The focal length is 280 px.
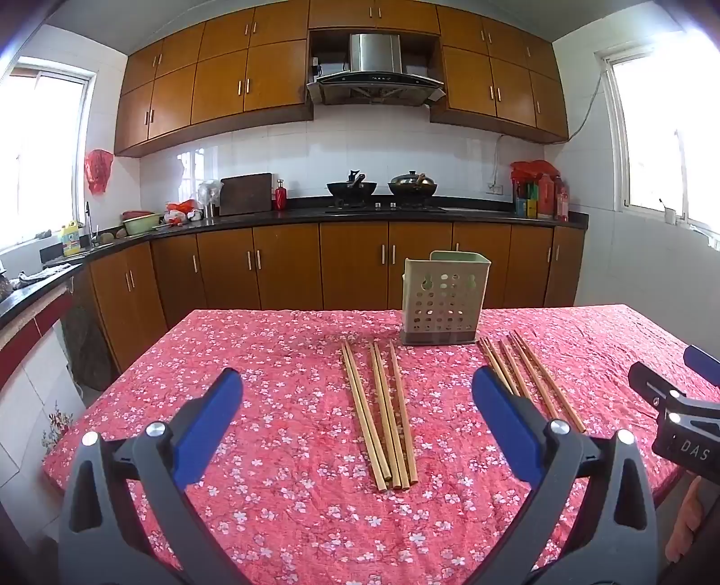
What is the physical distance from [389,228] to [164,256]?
1.43 metres

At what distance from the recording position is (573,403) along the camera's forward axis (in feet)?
0.88

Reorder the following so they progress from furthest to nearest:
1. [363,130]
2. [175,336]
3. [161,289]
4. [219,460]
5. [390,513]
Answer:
[363,130] > [161,289] > [175,336] > [219,460] > [390,513]

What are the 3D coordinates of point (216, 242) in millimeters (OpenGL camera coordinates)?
(-840, 303, -1461)

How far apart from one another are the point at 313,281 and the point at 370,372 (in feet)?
4.09

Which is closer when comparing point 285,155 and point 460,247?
point 460,247

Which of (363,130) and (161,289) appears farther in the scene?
(363,130)

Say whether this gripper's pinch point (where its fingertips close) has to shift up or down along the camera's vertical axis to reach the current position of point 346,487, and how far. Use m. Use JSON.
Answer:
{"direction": "down", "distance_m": 0.139}

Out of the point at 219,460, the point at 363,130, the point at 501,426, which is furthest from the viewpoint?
the point at 363,130

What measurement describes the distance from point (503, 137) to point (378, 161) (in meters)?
1.14

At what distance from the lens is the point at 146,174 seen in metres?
1.77

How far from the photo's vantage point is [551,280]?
166.3 centimetres

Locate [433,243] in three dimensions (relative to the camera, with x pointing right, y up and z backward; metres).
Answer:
(0.432, 0.289, -1.544)

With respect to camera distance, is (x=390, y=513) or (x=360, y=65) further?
(x=360, y=65)

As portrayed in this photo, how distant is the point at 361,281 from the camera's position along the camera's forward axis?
1.60 m

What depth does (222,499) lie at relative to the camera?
174 mm

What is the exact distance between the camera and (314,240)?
4.913 feet

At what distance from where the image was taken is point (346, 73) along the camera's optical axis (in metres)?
1.27

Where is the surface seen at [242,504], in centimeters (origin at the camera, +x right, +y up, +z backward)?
(-10.3, -18.5, -17.4)

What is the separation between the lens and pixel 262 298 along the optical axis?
62.87 inches

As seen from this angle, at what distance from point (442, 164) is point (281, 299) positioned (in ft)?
5.11

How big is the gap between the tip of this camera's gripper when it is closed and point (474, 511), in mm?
186

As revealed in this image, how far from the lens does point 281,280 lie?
5.134 feet

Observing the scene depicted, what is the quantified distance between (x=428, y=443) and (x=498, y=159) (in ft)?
7.76

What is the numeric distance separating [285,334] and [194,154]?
2.16 m

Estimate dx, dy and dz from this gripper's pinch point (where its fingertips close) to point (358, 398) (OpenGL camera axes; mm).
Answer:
(0, -92, -188)

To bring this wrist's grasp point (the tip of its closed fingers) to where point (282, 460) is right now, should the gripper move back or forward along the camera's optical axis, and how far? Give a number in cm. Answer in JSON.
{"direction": "forward", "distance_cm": 10.0}
